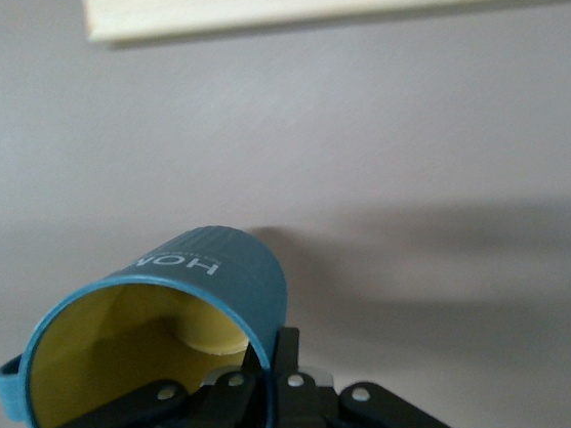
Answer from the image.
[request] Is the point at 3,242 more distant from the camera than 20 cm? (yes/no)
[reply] yes
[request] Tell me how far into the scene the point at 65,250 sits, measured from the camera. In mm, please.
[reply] 295
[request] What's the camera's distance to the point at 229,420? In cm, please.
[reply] 9.6
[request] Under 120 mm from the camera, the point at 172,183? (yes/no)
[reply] no
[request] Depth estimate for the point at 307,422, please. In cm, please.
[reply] 9.4
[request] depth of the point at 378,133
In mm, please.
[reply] 232
